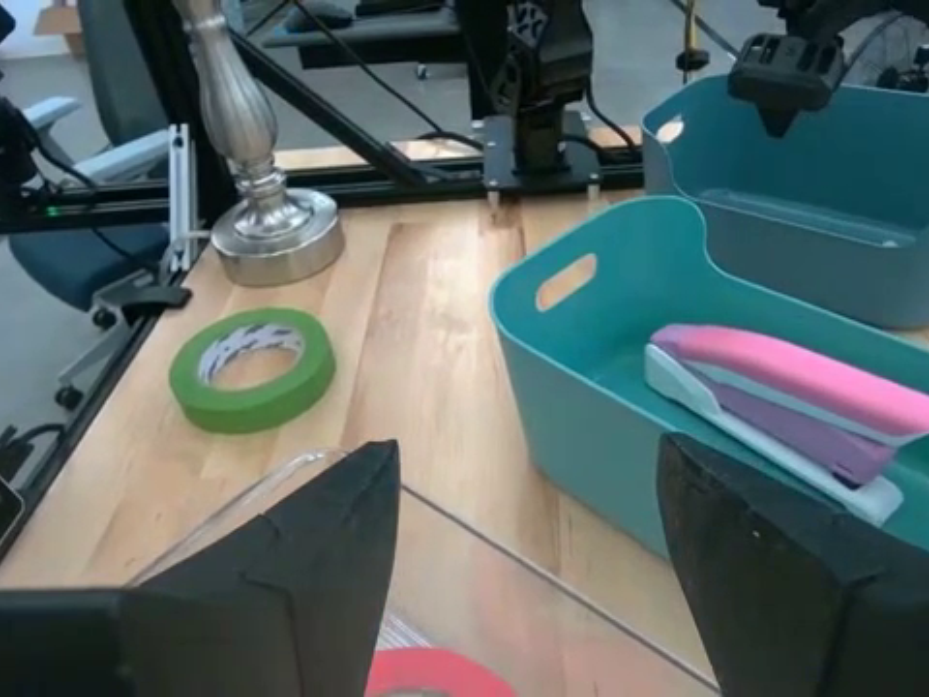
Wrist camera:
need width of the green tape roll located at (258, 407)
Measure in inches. 4.5 in
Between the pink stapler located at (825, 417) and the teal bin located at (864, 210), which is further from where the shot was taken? The teal bin
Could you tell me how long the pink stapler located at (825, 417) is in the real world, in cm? 14.0 cm
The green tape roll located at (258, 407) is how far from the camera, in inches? 17.2 in
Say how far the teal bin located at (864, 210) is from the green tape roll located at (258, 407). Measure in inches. 21.8 in
